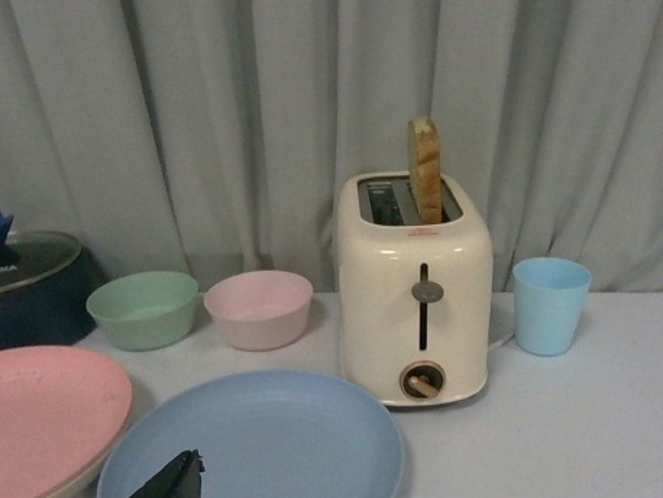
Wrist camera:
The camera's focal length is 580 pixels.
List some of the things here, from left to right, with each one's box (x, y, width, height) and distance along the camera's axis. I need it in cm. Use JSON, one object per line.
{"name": "green bowl", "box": [87, 271, 111, 79], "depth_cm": 67.9}
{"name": "pink bowl", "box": [204, 271, 109, 79], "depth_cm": 67.4}
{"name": "cream toaster", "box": [336, 172, 156, 235], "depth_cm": 43.5}
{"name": "bread slice", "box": [408, 116, 34, 108], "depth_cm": 48.9}
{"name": "blue cup", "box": [512, 258, 80, 98], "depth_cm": 55.3}

